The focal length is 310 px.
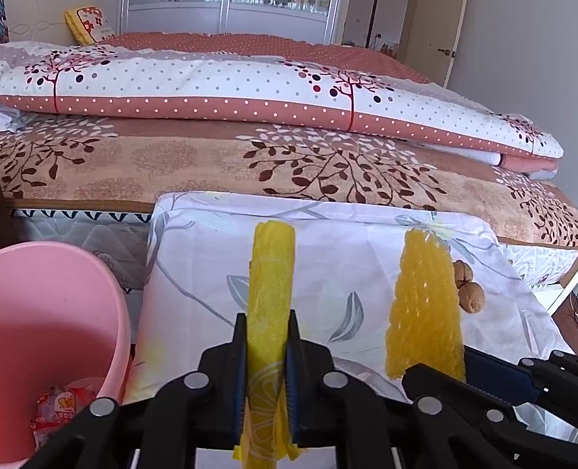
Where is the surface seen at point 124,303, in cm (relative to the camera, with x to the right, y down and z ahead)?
(-12.2, 5.1, 20.2)

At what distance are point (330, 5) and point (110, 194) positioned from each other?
8.298 feet

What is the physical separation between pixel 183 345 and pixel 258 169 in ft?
0.984

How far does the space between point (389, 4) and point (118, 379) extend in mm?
3974

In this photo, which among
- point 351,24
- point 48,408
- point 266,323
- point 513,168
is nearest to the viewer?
point 266,323

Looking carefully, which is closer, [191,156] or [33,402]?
[33,402]

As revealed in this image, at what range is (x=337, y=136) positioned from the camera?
0.613m

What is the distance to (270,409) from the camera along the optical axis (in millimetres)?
99

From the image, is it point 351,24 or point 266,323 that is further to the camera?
point 351,24

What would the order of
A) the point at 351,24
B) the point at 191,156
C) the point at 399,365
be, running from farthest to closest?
the point at 351,24, the point at 191,156, the point at 399,365

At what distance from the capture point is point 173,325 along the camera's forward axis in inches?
9.28

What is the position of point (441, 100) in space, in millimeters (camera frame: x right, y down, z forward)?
(383, -334, 652)

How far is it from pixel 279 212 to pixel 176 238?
0.431 ft

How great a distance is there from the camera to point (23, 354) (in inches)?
9.68

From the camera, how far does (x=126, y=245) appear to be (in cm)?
42.1

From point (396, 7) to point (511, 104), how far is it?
2012mm

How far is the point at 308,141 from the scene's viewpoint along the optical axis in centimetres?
55.8

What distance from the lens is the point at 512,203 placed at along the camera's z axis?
1.911 feet

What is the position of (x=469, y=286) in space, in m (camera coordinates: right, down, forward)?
(0.209, 0.058, 0.310)

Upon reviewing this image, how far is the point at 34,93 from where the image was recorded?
0.421 metres

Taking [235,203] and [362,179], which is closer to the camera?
[235,203]

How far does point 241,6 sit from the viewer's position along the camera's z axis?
6.420ft

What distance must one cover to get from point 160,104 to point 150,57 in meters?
0.124
